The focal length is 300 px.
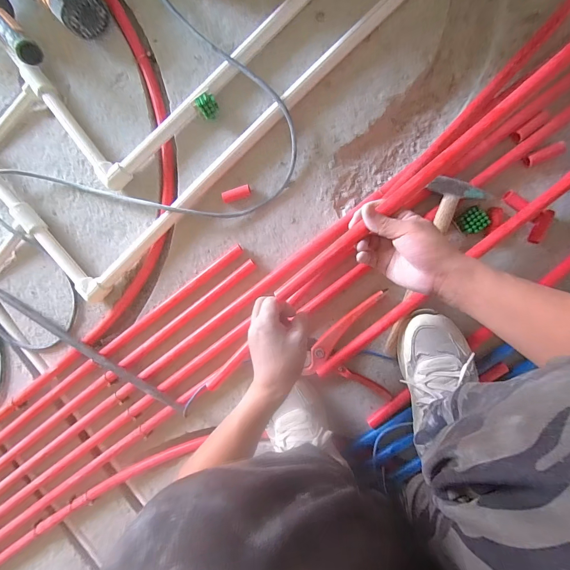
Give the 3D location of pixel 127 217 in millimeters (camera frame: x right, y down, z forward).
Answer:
(-311, -133, 589)

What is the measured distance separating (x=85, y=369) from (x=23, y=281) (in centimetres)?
23.0

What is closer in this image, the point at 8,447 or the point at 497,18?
the point at 497,18

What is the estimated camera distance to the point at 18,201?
23.15 inches

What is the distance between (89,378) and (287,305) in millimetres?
474

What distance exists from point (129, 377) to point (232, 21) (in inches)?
27.10

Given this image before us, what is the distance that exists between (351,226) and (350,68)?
12.13 inches

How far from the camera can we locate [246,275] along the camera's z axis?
0.558m

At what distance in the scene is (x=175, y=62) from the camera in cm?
55.0

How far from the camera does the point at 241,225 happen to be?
0.558m

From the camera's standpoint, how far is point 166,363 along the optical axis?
22.76 inches

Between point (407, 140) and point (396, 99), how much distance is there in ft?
0.231

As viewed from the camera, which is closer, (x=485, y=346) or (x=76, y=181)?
(x=485, y=346)

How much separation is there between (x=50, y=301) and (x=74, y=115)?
14.74 inches

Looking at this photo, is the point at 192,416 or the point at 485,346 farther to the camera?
the point at 192,416

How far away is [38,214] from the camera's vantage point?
1.969 feet

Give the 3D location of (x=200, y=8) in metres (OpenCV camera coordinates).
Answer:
(-0.151, -0.494, 0.532)

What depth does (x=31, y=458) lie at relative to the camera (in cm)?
64.3

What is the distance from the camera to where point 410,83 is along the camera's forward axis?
509 mm

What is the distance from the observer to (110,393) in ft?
1.983

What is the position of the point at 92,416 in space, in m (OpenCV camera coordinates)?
(-0.401, 0.274, 0.620)
